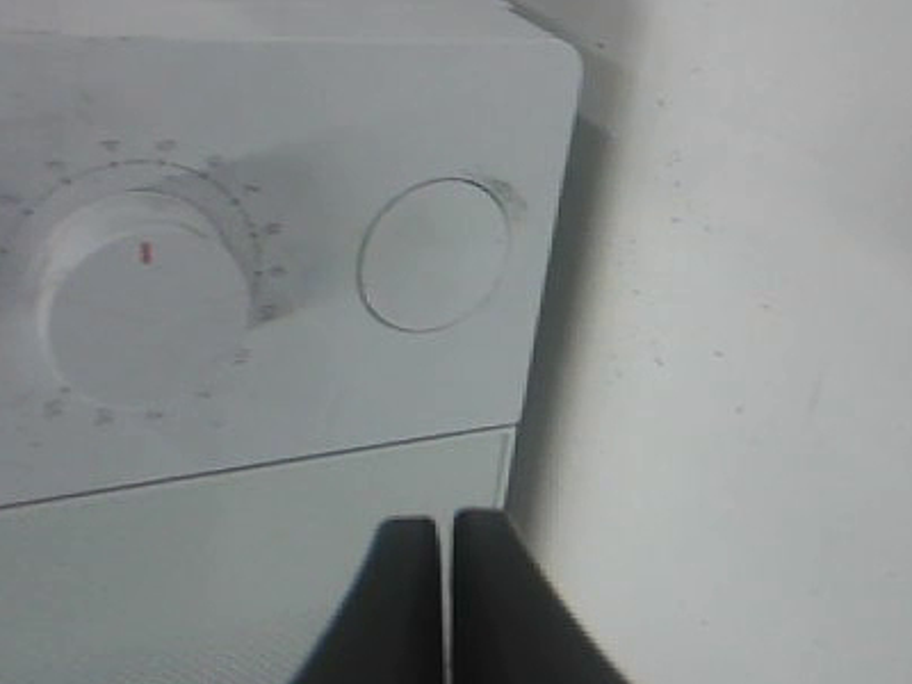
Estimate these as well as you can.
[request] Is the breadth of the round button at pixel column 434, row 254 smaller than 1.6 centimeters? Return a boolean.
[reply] false
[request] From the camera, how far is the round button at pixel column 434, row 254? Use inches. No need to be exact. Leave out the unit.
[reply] 9
